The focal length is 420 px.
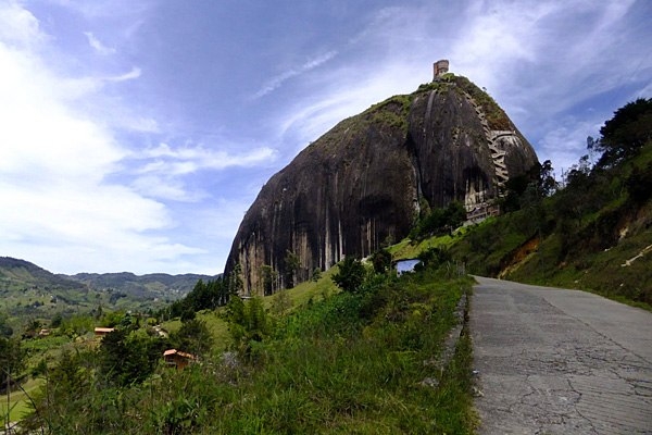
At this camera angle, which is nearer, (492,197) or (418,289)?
(418,289)

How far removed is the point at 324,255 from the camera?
79.4 m

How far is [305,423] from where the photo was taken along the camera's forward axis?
329cm

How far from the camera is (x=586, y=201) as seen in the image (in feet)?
88.2

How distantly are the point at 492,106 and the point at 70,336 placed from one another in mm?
80109

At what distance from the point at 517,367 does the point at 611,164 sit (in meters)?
35.0

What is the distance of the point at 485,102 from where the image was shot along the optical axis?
78.2 m

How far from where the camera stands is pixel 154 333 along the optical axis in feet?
183

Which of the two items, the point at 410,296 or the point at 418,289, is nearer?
the point at 410,296

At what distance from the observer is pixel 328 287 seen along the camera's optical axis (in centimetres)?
5056

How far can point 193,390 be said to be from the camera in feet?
12.4

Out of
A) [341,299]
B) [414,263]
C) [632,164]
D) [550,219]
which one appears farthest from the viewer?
[414,263]

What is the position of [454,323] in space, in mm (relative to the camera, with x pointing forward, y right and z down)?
(7676, 2346, 1930)

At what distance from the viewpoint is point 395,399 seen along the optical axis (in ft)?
11.8

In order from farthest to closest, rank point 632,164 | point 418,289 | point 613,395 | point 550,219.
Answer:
point 550,219 > point 632,164 > point 418,289 > point 613,395

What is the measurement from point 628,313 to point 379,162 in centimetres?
6847

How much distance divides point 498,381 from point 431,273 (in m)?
17.7

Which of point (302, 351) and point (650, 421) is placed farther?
point (302, 351)

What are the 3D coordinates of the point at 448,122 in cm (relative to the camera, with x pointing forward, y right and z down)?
(7269, 2109, -1640)

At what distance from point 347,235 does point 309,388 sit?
73.6 metres

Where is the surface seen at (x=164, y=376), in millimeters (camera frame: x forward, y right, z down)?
(4109, -1574, 1552)

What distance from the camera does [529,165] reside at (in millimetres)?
70875

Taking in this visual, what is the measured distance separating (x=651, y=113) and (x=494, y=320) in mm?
35737
